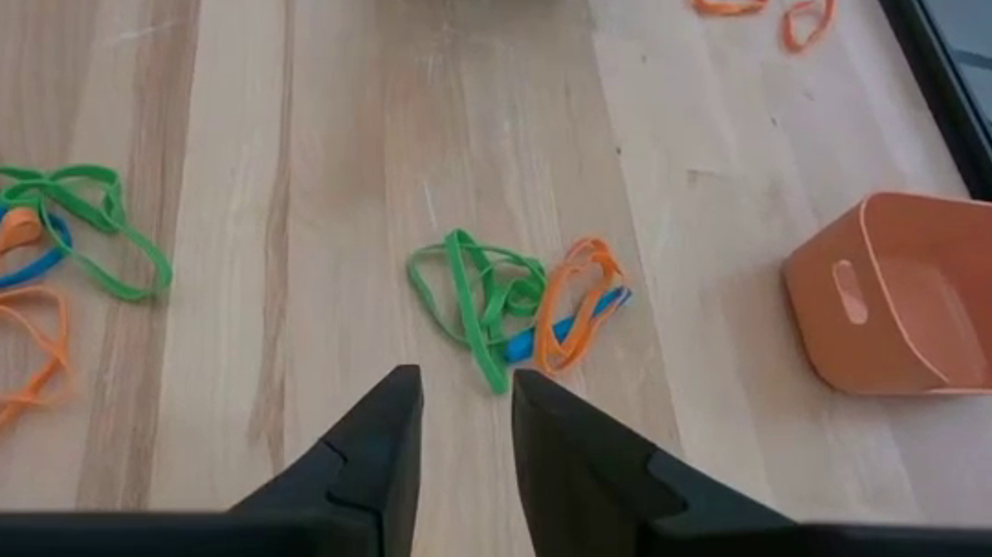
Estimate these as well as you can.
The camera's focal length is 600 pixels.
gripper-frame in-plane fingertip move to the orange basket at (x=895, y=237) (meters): right: 0.27 and down: 0.04
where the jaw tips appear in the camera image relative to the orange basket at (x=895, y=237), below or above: below
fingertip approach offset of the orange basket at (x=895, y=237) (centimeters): 24
